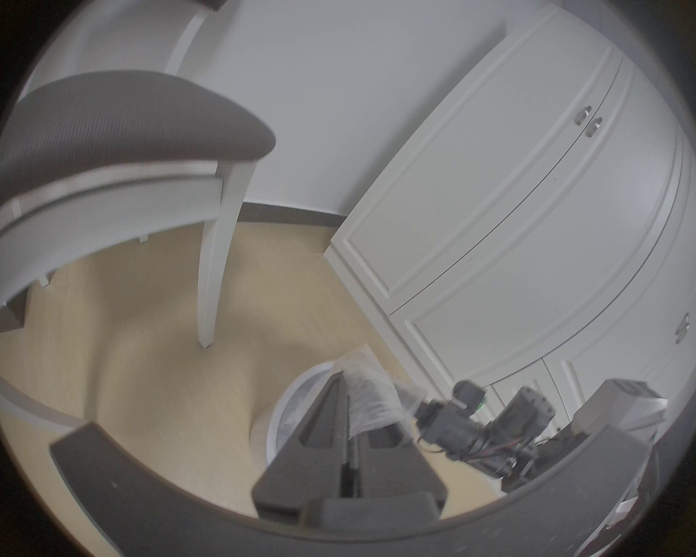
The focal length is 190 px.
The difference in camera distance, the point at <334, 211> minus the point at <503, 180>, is 60.7 cm.
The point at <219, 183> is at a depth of 13.1 cm.
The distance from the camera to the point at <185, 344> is 32.2 cm.
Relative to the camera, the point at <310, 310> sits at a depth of 61.3 cm.
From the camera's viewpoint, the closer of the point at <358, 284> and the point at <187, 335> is the point at <187, 335>.
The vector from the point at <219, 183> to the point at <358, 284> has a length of 65.7 cm.
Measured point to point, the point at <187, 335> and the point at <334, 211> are 87.4 cm apart.
